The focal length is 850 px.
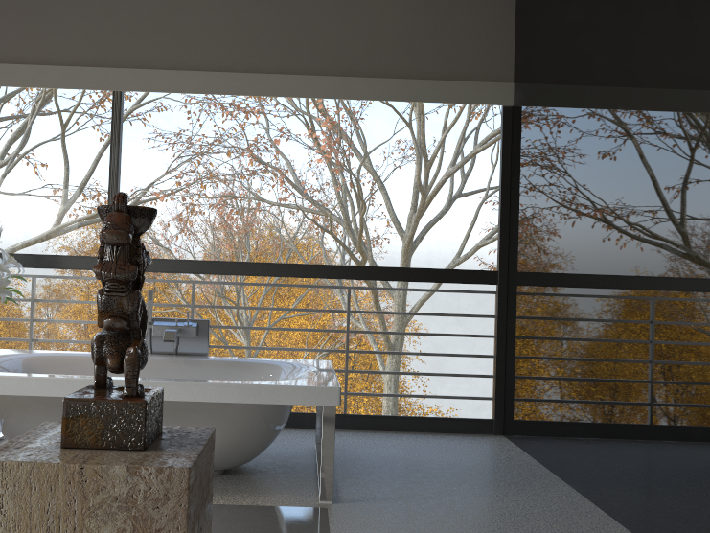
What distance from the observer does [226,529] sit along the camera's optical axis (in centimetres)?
324

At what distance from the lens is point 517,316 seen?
5388 millimetres

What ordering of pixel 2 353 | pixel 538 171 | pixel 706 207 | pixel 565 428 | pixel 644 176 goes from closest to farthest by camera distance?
pixel 706 207, pixel 644 176, pixel 565 428, pixel 2 353, pixel 538 171

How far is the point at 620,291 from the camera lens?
3680mm

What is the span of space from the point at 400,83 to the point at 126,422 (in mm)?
4696

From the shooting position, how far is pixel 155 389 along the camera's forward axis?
1.34 m

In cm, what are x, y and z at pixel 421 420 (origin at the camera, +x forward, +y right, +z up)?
(564, 43, -101)

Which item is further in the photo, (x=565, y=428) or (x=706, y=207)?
(x=565, y=428)

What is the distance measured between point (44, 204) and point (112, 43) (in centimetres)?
235

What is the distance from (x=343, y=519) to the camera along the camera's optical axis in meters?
3.47

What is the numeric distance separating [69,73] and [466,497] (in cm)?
369

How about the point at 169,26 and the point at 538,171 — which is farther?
the point at 169,26

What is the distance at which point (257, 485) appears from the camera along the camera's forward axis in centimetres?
397

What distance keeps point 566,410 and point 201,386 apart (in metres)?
1.87

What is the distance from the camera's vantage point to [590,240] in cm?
408

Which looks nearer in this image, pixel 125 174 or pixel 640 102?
pixel 640 102

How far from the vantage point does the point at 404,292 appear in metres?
18.7

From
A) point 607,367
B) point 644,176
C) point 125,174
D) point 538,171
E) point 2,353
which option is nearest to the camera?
point 644,176

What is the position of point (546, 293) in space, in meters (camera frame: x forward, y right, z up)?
(4.78, 1.06, -0.15)

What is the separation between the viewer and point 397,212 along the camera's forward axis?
24.6ft

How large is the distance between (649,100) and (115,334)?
2.76 metres

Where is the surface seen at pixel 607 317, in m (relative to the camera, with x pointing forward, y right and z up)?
(3.82, 1.11, -0.23)

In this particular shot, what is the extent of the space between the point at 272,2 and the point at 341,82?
0.71 meters
